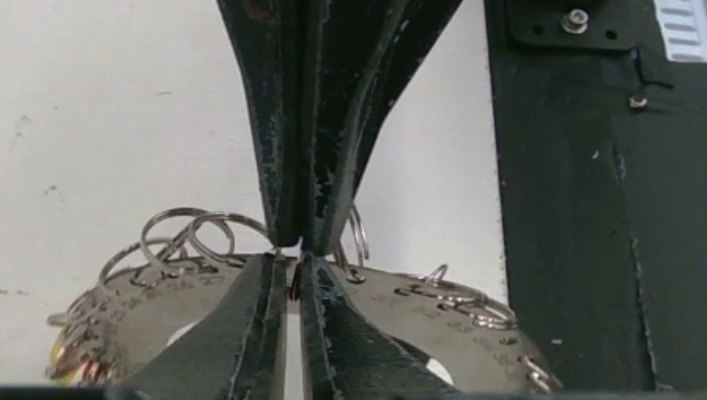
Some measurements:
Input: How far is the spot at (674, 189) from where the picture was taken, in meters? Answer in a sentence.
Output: The z-distance from the camera to the spot at (674, 189) is 0.347 meters.
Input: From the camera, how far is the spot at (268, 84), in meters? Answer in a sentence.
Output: In this image, the depth of the spot at (268, 84) is roughly 0.110 meters.
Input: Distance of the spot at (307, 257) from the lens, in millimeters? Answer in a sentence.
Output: From the viewpoint of this photo, the spot at (307, 257) is 137 millimeters away.
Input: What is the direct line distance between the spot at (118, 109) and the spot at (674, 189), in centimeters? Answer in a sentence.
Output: The vector from the spot at (118, 109) to the spot at (674, 189) has a length of 27.7 centimeters.
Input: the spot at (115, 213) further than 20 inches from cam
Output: no
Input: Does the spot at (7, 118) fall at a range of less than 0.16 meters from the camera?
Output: no
